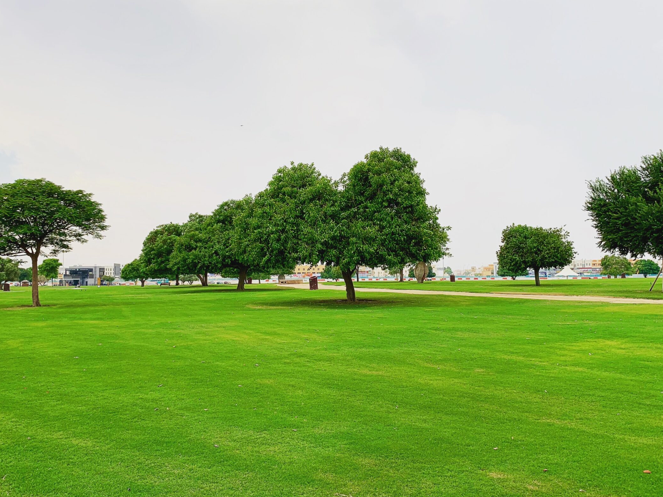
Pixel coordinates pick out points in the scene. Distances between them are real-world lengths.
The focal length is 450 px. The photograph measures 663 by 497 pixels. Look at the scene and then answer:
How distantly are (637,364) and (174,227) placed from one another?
74.8 m

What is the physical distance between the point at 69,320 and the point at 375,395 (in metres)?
19.9

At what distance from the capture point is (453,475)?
5.13 meters

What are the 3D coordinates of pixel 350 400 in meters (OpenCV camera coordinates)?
(0.34, 2.75, 8.12)

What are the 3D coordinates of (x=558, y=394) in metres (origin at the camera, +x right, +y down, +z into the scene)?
(4.22, 2.73, 8.38)

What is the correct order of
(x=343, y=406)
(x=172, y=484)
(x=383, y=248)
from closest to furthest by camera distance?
1. (x=172, y=484)
2. (x=343, y=406)
3. (x=383, y=248)

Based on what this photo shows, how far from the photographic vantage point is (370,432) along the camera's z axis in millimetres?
6535

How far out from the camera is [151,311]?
27154mm

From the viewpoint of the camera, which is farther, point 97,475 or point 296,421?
point 296,421

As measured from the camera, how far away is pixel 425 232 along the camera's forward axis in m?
30.0

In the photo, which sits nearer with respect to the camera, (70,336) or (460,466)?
(460,466)

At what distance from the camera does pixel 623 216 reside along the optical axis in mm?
41616

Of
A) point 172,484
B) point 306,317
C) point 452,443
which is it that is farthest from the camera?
point 306,317

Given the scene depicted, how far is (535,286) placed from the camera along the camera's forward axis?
63.9 m

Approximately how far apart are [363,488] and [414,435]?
5.69 feet

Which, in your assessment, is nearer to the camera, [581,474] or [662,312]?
[581,474]

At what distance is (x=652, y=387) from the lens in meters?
8.79

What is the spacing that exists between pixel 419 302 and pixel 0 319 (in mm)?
26141

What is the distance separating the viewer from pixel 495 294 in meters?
42.7

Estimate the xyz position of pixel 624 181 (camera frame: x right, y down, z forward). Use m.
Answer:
(28.48, -6.55, 43.87)

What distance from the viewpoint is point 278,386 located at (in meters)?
9.12

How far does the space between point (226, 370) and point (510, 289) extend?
1879 inches

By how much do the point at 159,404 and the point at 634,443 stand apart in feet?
24.0
